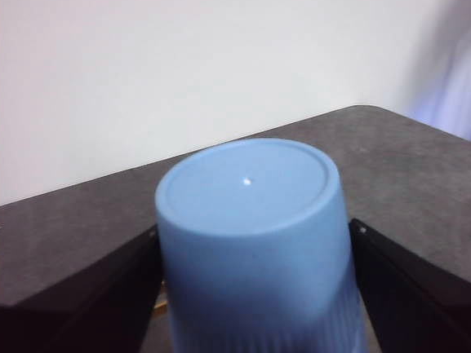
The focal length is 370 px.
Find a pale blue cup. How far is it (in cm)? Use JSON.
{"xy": [255, 239], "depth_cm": 9.0}
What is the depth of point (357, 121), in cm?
80.0
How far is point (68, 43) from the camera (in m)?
0.507
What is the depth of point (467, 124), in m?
1.080
